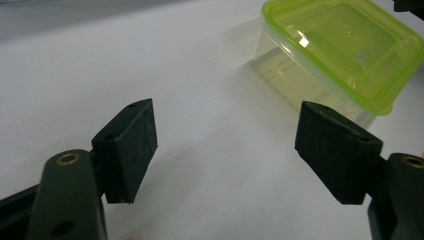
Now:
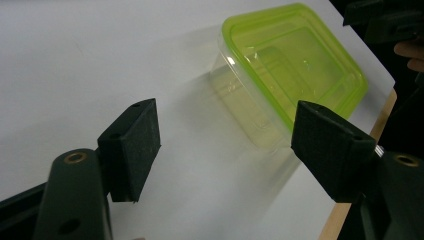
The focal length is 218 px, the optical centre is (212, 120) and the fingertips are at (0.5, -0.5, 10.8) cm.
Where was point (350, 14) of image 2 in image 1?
out of view
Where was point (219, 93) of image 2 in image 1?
[265, 77]
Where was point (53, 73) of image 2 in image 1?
[121, 73]
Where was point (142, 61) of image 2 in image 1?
[190, 58]
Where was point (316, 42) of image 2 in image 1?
[359, 14]
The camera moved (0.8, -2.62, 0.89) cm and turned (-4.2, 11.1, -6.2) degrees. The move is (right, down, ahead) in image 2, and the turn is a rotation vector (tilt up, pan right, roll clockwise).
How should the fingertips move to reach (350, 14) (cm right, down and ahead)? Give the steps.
Same point in image 1: out of view, so can't triangulate
Estimated depth ≈ 24.1 cm
Right of the camera ≈ 15.5 cm
Down from the camera ≈ -11.8 cm
Offset = (right, down, depth) − fingertips = (15.5, -11.8, 24.1) − (0.5, -0.5, 10.8) = (15.0, -11.3, 13.3) cm
Between the fingers? no
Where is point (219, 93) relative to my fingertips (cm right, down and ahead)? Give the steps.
Same point in image 1: (265, 77)
Lens distortion: small
With the camera's turn undone = (265, 77) rotated by (4.2, -11.1, 6.2) degrees = (227, 65)
Disparity in y = 65 − 93 = -28 px
Pixels from centre = 65 − 120 = -55 px
Depth = (focal length × move down − pixels from centre × move ahead) / disparity = (218 × (-2.62) − (-55) × 0.89) / (-28) = (-571.16 − (-48.95)) / (-28) = -522.21 / (-28) = 18.7 cm
Right of the camera = (x − centre x) × depth / focal length = (219 − 212) × 18.7 / 218 = 0.6 cm
Down from the camera = (y − centre y) × depth / focal length = (93 − 120) × 18.7 / 218 = -2.3 cm
Offset = (right, down, depth) − fingertips = (0.6, -2.3, 18.7) − (0.5, -0.5, 10.8) = (0.1, -1.8, 7.9) cm
Between the fingers? no
